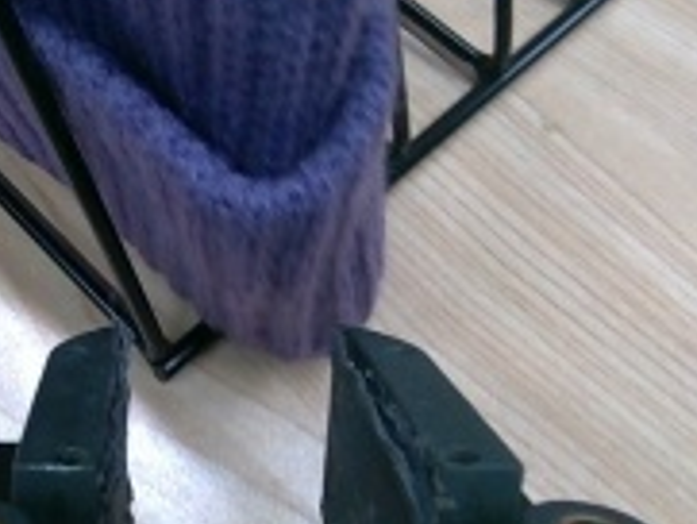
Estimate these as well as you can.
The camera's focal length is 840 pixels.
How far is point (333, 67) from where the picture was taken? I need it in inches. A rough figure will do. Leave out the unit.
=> 4
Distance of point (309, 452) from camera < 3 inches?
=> No
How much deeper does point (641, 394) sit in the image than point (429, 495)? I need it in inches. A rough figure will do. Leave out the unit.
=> 4
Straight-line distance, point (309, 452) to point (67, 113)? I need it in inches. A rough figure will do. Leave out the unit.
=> 3
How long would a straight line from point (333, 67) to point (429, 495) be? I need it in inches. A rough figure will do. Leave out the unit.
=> 2
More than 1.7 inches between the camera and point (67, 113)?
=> Yes
